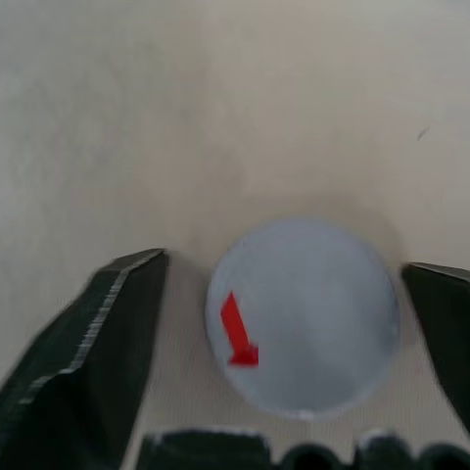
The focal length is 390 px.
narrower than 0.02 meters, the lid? nope
